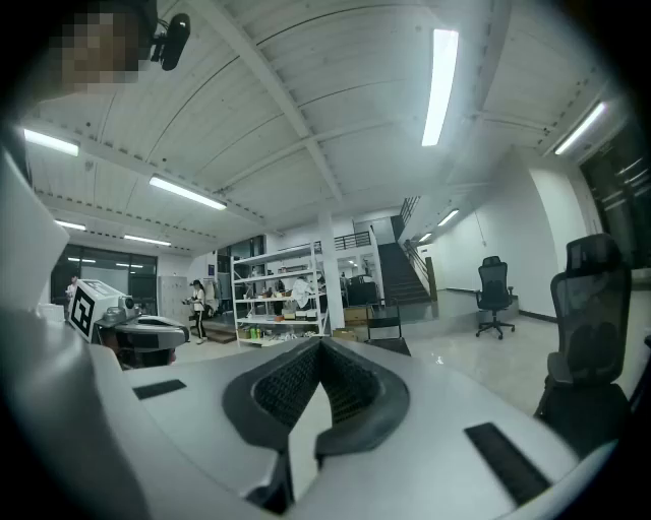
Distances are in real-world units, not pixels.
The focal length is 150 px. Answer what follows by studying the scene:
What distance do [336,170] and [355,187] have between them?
2.155 ft

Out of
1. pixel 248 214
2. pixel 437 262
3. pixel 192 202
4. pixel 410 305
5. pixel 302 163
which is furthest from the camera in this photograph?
pixel 437 262

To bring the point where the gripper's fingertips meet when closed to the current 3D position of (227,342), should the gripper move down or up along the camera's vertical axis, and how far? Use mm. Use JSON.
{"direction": "down", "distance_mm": 1813}

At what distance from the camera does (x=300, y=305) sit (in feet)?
8.264

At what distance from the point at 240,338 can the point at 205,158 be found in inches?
133.37

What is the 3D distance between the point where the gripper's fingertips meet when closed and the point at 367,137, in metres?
2.354

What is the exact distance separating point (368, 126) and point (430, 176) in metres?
1.799

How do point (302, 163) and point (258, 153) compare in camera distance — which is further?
point (302, 163)

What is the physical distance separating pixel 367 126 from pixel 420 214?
3.545 meters

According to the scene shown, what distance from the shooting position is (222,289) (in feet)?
20.003

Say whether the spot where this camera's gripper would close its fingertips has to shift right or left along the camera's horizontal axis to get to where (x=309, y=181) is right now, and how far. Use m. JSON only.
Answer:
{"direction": "left", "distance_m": 0.203}

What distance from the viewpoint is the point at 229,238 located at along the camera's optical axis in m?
4.138

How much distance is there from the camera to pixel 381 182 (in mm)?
2613

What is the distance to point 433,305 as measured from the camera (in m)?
3.416

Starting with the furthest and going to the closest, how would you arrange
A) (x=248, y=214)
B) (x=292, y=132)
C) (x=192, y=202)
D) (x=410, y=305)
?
1. (x=410, y=305)
2. (x=248, y=214)
3. (x=192, y=202)
4. (x=292, y=132)

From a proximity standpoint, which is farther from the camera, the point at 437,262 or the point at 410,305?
the point at 437,262

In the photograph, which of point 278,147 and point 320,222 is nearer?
point 278,147

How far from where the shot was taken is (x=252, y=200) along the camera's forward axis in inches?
109.12

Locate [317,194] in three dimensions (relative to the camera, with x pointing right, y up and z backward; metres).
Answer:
(-0.080, 1.406, -2.908)

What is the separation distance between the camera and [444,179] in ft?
7.169

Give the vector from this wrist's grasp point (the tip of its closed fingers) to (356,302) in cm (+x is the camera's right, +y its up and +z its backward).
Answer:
(99.4, -101.6, -415.2)

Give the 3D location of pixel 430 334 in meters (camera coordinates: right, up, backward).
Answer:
(1.972, -1.268, -2.305)

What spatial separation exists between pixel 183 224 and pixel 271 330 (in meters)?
3.419

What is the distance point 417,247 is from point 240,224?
22.013 feet

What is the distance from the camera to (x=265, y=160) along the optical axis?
171.9 centimetres

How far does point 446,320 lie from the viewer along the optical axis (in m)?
2.236

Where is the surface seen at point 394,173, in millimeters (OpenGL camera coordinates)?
(1279, 1626, -2340)
